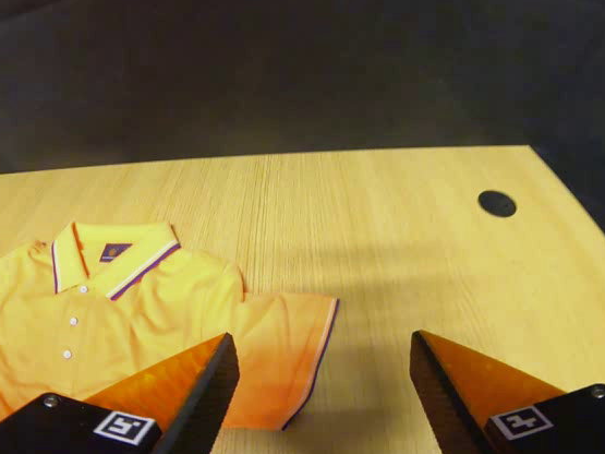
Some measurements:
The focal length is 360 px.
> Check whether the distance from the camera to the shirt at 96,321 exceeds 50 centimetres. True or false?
False.
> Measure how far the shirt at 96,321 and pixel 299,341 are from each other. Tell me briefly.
Pixel 299,341 lies at a distance from the shirt at 96,321 of about 19.7 centimetres.
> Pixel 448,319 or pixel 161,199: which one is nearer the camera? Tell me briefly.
Between pixel 448,319 and pixel 161,199, the one more in the foreground is pixel 448,319.
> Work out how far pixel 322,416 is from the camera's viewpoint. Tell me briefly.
Pixel 322,416 appears at a camera distance of 22.7 centimetres.
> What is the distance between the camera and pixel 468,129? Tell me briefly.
From where the picture was taken, pixel 468,129 is about 44.5 centimetres away.
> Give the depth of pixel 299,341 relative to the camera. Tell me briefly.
From the viewpoint of this photo, pixel 299,341 is 27.9 centimetres away.
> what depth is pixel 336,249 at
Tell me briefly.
Pixel 336,249 has a depth from the camera of 35.4 centimetres.
